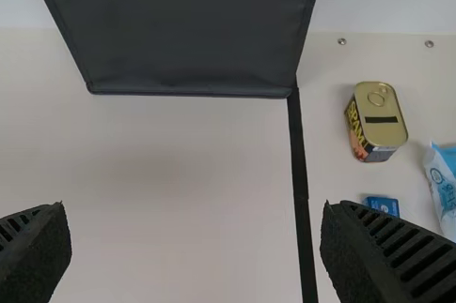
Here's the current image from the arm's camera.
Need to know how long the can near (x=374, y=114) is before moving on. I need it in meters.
0.110 meters
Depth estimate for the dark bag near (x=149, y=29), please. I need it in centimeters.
44.0 centimeters
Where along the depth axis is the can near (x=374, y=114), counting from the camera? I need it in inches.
18.6 inches
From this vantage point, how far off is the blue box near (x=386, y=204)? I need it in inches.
17.9 inches
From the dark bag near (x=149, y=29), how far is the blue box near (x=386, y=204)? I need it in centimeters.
36.0 centimeters
